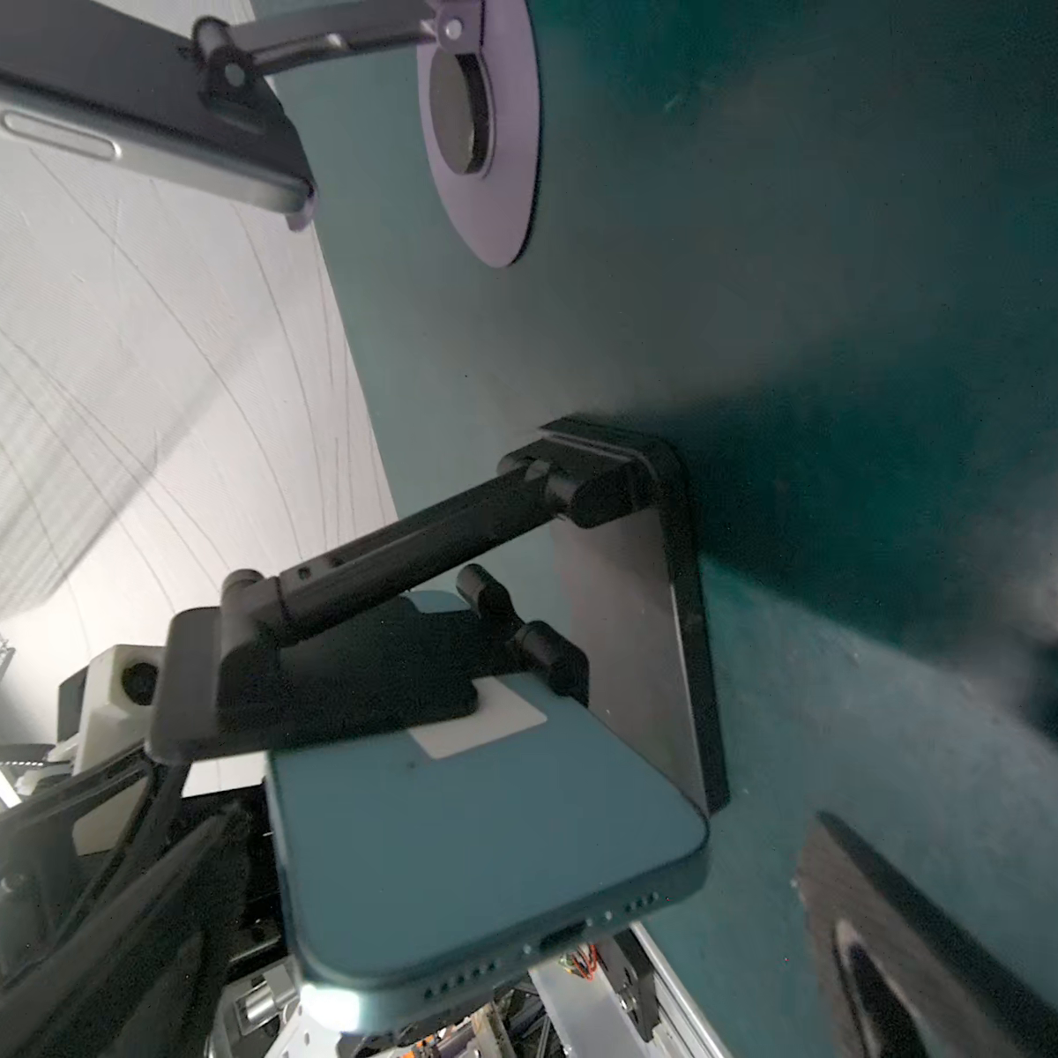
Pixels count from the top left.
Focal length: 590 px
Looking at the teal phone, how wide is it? 69 millimetres
